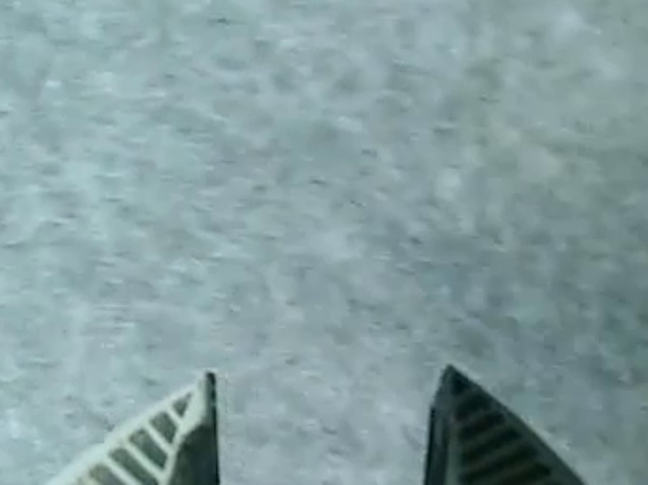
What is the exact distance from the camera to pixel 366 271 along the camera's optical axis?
211mm

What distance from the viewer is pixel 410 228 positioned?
211 millimetres

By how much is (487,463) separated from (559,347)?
0.106 meters

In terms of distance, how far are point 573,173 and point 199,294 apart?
3.78 inches

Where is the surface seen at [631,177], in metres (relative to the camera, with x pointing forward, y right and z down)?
(0.209, 0.074, -0.016)

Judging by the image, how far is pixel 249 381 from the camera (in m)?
0.212

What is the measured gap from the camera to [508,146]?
21.0cm

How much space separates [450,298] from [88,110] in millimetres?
102

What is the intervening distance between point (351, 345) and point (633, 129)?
0.086 metres

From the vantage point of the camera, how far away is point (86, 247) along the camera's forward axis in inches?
8.48

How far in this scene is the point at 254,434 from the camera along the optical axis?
21.2 cm

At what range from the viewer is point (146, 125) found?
21.5 cm

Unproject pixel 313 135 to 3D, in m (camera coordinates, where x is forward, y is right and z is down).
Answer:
(0.212, -0.003, -0.026)

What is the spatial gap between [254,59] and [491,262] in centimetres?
7.7

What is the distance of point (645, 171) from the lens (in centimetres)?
20.9

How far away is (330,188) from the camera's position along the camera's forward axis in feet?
0.695

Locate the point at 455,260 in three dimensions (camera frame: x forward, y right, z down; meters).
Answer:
(0.210, 0.032, 0.004)

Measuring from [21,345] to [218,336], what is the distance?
51mm
